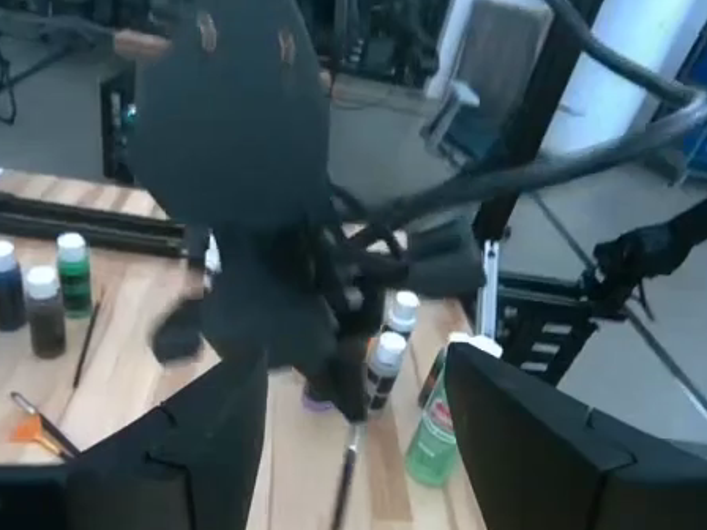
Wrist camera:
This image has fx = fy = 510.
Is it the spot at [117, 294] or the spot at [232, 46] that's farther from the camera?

The spot at [117, 294]

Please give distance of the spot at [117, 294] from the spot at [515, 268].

236.2 cm

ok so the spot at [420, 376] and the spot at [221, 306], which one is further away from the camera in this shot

The spot at [420, 376]

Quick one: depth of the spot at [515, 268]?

270.3 cm

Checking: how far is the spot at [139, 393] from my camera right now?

51.1 cm

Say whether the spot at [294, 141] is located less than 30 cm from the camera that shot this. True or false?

True

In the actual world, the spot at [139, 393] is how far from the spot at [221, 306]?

36.2 cm

